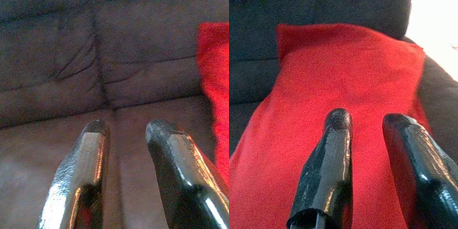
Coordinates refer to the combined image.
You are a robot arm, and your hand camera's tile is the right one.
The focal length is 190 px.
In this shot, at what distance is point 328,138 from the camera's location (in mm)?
67

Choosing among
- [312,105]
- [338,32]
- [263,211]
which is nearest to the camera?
[263,211]

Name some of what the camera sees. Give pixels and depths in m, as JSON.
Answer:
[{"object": "pillow", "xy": [347, 66], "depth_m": 0.409}]

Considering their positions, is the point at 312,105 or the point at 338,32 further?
the point at 338,32

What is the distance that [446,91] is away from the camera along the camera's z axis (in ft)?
1.32

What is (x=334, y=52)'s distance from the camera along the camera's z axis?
1.472 feet

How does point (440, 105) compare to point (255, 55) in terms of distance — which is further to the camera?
point (255, 55)

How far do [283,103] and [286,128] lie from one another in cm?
6.8

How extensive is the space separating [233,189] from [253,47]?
38.8cm

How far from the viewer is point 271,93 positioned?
40.7cm

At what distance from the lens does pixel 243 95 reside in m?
0.54

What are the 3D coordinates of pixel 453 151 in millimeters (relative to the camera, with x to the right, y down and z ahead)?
(173, 58, 297)

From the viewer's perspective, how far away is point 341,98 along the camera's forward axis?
0.36 m

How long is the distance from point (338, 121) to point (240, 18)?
53.7 cm

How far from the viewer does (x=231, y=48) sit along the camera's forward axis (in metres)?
0.50

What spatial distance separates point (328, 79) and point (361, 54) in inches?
3.89

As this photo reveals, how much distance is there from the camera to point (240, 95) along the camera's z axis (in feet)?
1.77

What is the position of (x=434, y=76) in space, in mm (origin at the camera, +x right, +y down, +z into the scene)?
(212, -89, 443)
